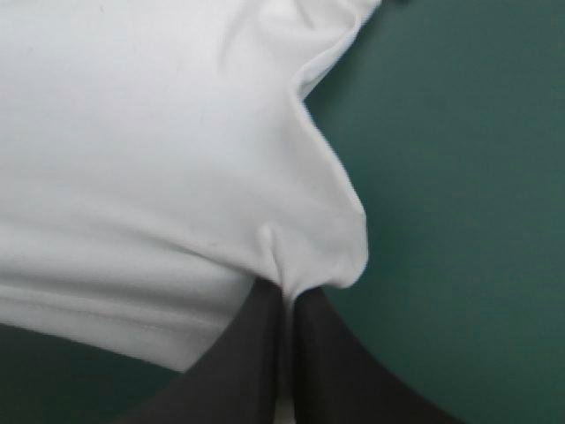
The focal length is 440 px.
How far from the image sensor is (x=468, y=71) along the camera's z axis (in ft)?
0.820

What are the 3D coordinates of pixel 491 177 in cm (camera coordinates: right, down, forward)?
(11.8, -0.8, 24.8)

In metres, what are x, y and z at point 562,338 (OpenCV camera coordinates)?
(0.156, 0.082, 0.243)

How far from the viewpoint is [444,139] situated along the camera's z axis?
0.252 meters

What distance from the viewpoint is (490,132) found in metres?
0.248

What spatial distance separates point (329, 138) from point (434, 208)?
0.073 metres

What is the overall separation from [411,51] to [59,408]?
0.314 m

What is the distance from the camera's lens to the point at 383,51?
256 millimetres

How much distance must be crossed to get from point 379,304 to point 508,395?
3.39 inches

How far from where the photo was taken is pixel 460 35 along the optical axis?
25.1cm

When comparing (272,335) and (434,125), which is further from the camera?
(434,125)

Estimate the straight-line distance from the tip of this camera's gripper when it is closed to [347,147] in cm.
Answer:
15.4

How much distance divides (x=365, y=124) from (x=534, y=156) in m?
0.094

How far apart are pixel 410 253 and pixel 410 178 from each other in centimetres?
4.4

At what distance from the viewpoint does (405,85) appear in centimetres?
25.5

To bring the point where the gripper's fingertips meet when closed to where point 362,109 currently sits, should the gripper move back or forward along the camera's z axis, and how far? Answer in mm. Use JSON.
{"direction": "forward", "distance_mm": 136}

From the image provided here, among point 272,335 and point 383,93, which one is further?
point 383,93

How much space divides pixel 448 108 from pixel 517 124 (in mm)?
38

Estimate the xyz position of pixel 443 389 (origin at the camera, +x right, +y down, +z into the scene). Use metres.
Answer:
(0.093, 0.114, 0.253)

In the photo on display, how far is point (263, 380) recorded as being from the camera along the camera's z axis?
0.233 ft

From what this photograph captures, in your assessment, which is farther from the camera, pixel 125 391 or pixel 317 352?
pixel 125 391

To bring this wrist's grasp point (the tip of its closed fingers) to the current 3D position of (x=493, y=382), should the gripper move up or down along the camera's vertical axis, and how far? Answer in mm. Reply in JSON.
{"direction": "down", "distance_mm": 76}

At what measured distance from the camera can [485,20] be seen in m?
0.249

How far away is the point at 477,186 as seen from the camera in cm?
24.9

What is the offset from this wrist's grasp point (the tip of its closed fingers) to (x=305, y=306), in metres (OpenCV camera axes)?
(0.004, -0.006, -0.024)
